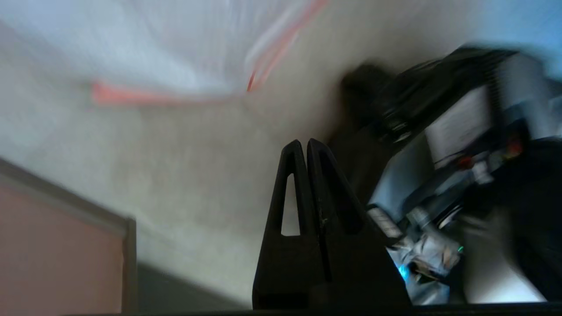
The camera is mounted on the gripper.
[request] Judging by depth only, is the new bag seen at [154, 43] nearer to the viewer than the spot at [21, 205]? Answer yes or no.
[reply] yes
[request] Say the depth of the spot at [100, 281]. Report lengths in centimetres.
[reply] ~39.1 centimeters
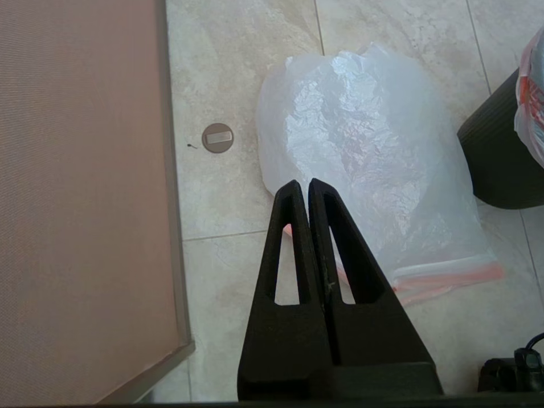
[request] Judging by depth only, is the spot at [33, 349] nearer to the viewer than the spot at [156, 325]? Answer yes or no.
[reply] yes
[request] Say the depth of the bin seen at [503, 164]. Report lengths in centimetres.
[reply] ~55.4 centimeters
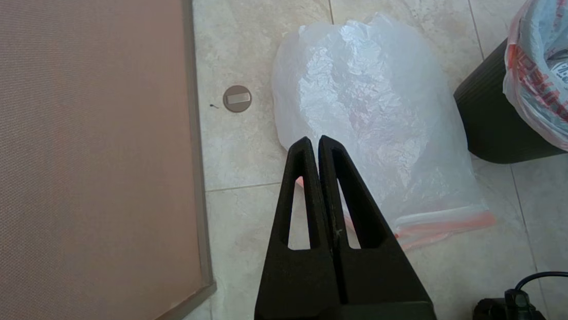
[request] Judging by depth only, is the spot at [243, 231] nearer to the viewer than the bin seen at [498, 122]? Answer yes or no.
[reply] no
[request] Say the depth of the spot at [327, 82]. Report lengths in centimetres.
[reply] ~53.4 centimeters
